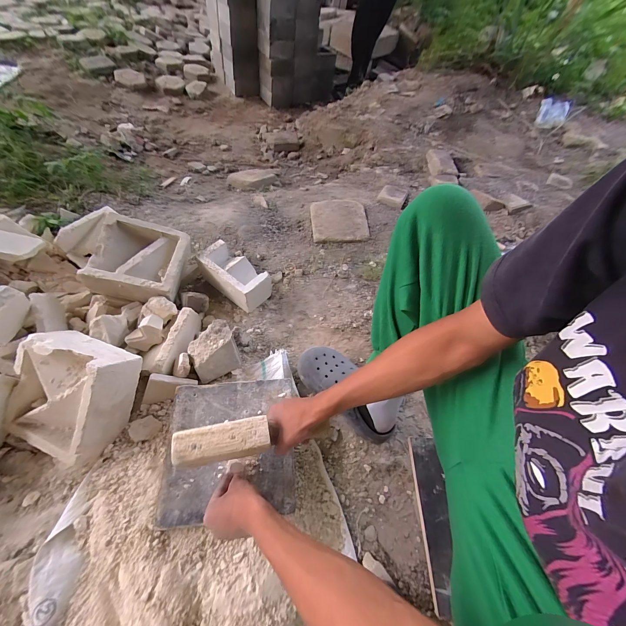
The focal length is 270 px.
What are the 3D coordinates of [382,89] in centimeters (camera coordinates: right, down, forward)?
(42.8, -136.8, 164.9)

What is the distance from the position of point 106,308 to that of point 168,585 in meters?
0.578

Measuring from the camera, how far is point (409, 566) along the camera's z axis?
0.508 metres

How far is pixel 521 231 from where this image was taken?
3.626 ft

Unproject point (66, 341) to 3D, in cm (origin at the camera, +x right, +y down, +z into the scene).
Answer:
(-48.8, 5.6, 53.3)

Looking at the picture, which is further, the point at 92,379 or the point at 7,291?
the point at 7,291

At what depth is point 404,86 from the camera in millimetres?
1707

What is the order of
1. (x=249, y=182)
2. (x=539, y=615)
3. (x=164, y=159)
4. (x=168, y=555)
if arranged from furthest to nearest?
(x=164, y=159)
(x=249, y=182)
(x=168, y=555)
(x=539, y=615)

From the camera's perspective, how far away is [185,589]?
41.8 centimetres

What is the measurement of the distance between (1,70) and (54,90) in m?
0.333

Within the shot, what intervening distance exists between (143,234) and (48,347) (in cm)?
35.4

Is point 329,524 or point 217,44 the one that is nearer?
point 329,524

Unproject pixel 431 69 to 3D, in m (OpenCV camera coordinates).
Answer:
(0.781, -1.612, 1.780)

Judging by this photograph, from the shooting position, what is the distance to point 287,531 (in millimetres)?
326

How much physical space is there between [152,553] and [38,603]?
172mm

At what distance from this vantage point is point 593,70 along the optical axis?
175.4 centimetres

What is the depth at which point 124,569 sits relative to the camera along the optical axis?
17.02 inches

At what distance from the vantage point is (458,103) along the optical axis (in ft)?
5.413

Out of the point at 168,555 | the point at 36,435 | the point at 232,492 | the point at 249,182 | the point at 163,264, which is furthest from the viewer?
the point at 249,182

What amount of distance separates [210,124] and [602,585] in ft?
7.588

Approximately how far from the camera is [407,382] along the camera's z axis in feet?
1.250

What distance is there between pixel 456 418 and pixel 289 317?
0.507 metres

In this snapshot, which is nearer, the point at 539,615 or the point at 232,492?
the point at 539,615
